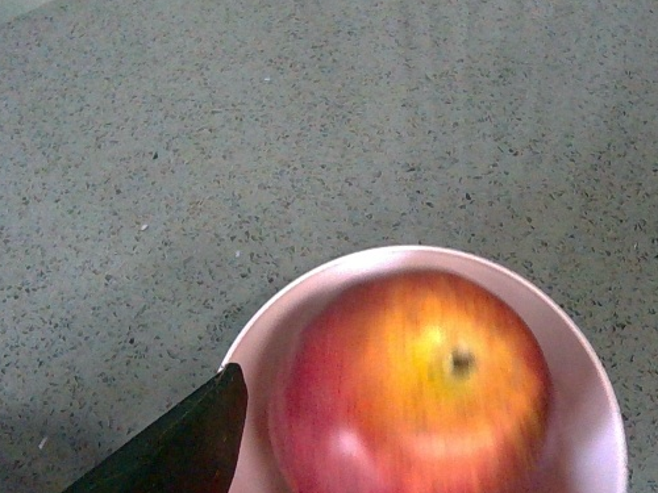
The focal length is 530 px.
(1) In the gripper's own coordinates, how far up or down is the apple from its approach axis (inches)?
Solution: Down: 0.5 inches.
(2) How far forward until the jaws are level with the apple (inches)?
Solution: 0.4 inches.
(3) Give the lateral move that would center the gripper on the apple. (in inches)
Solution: Left: 0.3 inches.
